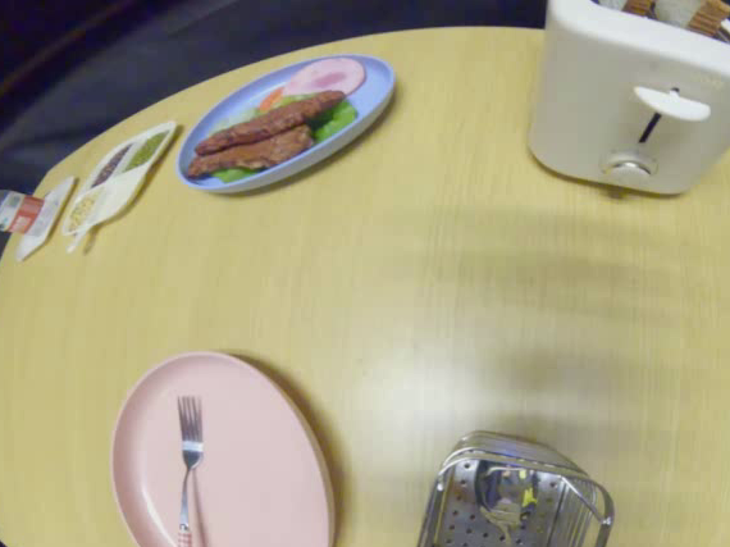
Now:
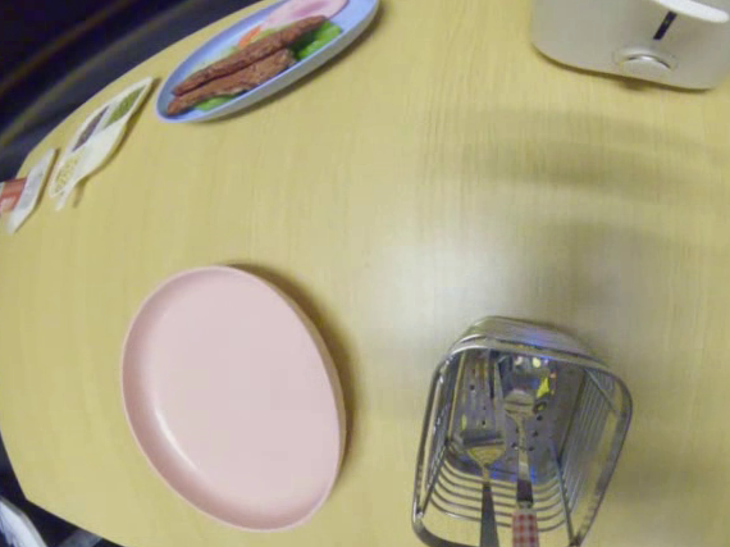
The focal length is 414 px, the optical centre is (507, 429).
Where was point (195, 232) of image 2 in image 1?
[200, 311]
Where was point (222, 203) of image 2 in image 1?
[229, 286]
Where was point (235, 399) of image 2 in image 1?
[224, 485]
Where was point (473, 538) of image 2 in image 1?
out of view
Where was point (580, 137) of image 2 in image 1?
[566, 253]
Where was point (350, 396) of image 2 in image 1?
[339, 497]
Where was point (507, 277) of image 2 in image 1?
[495, 391]
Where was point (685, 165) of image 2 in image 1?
[661, 278]
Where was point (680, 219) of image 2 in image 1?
[655, 331]
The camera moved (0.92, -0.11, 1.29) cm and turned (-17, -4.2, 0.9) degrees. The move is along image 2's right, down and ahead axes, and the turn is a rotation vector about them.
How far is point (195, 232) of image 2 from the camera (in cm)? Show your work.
Match in image 1: (200, 311)
Lens distortion: too large to triangulate
Depth ~ 19.6 cm
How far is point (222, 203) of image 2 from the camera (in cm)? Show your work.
Match in image 1: (229, 286)
Lens distortion: too large to triangulate
Depth ~ 19.0 cm
